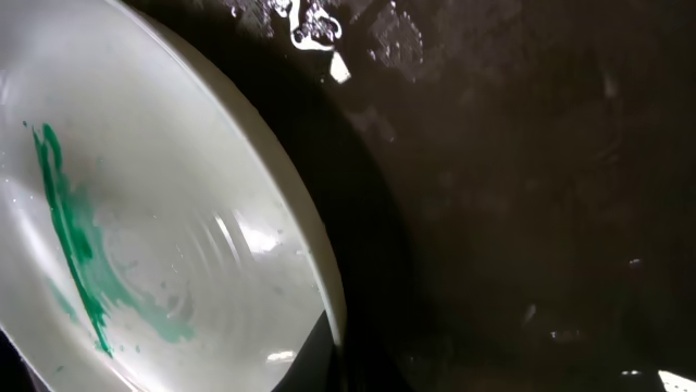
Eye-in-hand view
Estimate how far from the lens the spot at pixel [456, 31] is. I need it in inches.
~2.6 inches
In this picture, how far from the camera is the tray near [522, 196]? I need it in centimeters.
~7.0 centimeters
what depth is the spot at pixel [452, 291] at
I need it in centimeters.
~8.4 centimeters
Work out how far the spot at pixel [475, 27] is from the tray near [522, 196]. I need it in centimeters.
~3.4 centimeters
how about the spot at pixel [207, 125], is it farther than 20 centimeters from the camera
no
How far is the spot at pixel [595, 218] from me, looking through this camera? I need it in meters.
~0.067 meters
